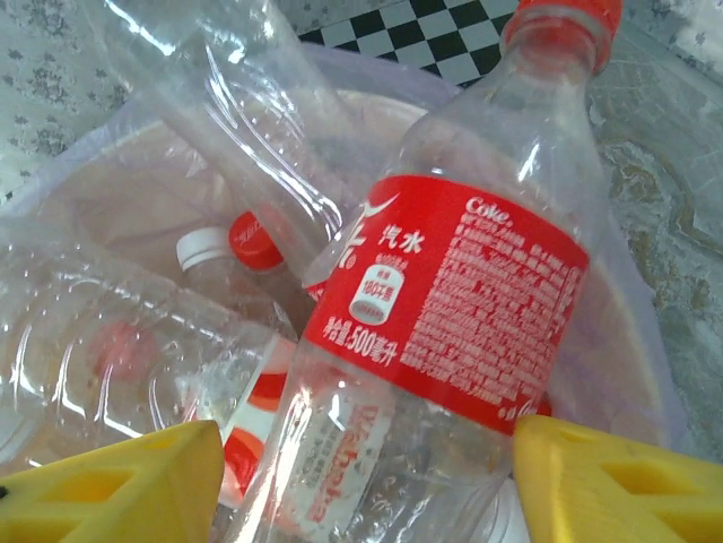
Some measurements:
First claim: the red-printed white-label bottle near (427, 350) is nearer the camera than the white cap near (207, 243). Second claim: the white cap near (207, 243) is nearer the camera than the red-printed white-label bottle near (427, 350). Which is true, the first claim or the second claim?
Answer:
The first claim
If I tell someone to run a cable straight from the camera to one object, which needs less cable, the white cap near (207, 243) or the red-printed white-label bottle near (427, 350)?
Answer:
The red-printed white-label bottle
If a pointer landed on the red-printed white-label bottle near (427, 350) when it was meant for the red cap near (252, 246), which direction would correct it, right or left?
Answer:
Left
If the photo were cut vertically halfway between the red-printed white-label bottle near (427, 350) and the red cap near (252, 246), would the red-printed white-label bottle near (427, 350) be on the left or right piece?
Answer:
Right
